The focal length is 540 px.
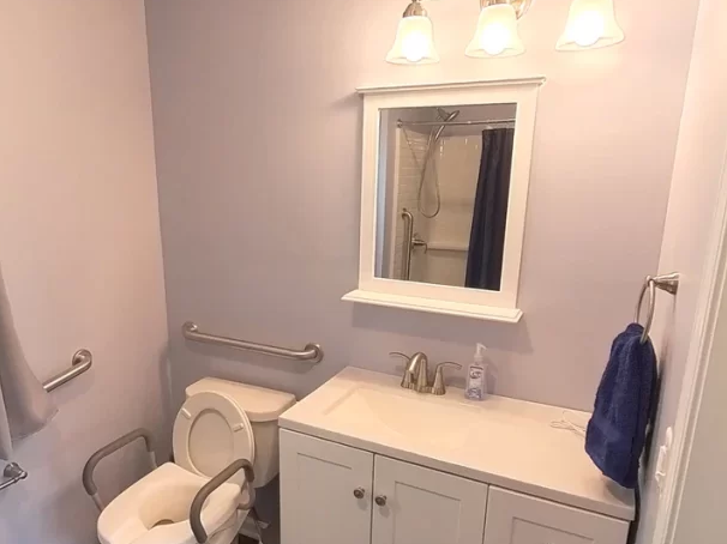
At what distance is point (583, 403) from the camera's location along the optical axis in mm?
1630

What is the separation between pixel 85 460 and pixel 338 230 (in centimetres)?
128

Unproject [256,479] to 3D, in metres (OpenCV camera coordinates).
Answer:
(-0.38, 0.74, 1.83)

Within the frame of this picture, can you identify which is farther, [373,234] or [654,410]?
[373,234]

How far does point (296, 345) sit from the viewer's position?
1977 mm

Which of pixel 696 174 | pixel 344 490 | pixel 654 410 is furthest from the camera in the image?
pixel 344 490

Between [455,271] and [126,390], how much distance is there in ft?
4.46

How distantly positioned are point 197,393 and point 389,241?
90 centimetres

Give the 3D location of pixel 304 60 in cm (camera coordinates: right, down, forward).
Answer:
(-20, -69, 178)

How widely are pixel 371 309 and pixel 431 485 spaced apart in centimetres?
65

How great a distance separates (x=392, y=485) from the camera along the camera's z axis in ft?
4.63

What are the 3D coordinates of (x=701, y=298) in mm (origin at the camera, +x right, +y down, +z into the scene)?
(434, 37, 728)

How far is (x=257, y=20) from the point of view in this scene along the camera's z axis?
1817 mm

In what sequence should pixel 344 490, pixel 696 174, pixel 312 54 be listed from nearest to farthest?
pixel 696 174 < pixel 344 490 < pixel 312 54

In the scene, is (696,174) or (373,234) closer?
(696,174)

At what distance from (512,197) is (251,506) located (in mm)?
1336

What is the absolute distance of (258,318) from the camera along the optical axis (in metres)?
2.02

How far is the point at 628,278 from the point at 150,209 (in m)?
1.69

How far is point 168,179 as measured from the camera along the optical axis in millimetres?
2081

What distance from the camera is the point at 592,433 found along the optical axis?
128 centimetres

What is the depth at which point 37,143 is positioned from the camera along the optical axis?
1.64 metres

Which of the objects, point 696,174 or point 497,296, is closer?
point 696,174

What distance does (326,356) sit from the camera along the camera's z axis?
194cm
